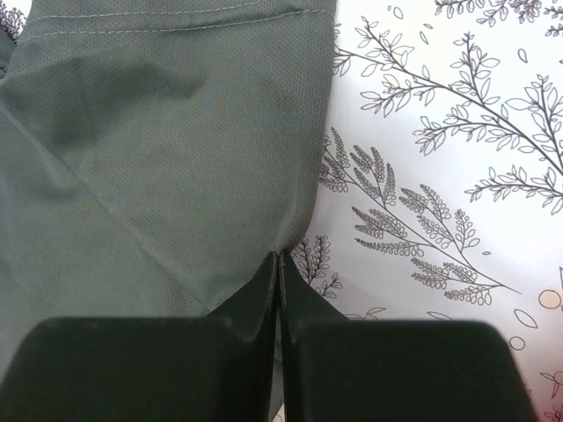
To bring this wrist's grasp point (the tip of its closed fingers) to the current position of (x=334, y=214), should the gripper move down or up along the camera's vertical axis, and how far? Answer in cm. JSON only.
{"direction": "up", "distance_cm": 1.9}

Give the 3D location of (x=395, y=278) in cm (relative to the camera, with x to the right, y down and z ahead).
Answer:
(4.9, 2.8, 15.0)

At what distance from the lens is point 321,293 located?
0.513ft

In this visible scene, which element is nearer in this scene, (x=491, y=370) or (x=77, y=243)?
(x=491, y=370)

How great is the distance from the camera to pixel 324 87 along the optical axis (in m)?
0.141

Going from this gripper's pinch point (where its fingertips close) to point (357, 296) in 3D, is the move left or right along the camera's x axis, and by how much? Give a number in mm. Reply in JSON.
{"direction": "right", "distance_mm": 35}

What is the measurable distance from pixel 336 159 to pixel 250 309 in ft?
0.277

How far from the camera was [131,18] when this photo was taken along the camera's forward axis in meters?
0.146

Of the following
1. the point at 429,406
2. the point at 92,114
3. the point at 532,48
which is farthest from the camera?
the point at 92,114

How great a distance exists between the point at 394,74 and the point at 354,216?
0.060 meters

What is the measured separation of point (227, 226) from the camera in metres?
0.155

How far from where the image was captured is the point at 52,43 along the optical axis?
0.490 feet

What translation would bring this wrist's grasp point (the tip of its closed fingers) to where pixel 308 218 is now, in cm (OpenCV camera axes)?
(1.3, -1.8, 0.1)

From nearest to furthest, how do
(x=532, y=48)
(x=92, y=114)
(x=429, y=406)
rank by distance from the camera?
(x=429, y=406)
(x=532, y=48)
(x=92, y=114)

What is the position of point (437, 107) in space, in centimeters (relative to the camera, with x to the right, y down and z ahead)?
(6.3, -4.3, 13.8)

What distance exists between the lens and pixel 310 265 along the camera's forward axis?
155 mm

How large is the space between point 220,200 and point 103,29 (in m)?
0.089

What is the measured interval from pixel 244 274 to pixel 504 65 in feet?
0.444

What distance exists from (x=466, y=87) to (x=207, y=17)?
110mm

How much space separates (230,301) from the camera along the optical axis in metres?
0.092

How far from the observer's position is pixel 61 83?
0.489 feet

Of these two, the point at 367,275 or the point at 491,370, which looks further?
the point at 367,275

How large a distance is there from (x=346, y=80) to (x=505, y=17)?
63 millimetres

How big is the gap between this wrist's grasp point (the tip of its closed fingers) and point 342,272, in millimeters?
29

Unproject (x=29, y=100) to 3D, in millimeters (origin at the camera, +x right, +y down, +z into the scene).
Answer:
(-112, -51, 152)

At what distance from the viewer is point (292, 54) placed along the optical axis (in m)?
0.140
